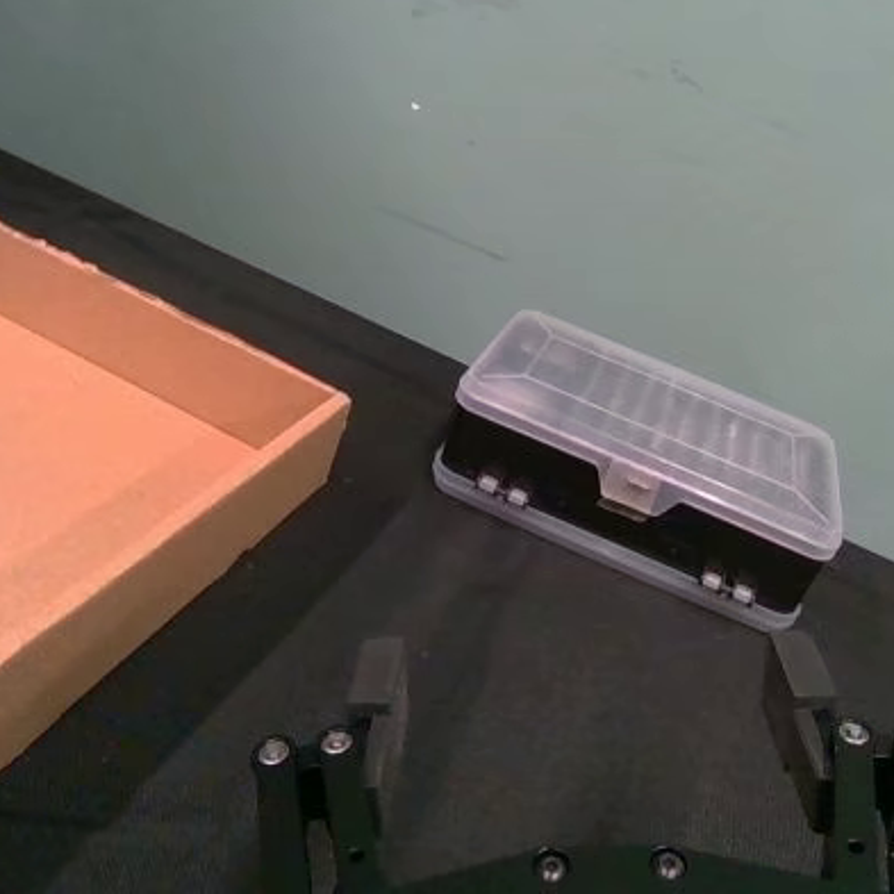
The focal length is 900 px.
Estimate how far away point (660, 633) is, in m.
0.327
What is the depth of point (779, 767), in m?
0.288
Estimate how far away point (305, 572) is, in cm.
29.8
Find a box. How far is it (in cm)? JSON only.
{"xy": [594, 444], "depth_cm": 33.6}
